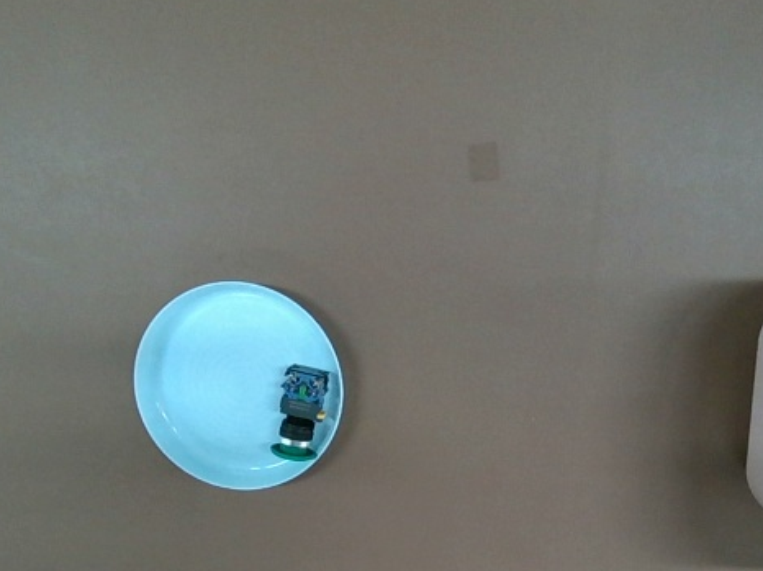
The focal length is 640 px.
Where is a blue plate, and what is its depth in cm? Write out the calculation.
Pixel: (216, 350)
Opposite edges: (168, 456), (309, 316)
Size in pixels = sqrt((309 - 168)^2 + (456 - 316)^2) = 199 px
Physical size ≈ 17.9 cm
Depth = focal length * physical size / size in pixels = 640 * 17.9 / 199 = 57.6 cm
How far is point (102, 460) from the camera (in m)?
0.589
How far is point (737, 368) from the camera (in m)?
0.529
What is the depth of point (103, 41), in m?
0.514
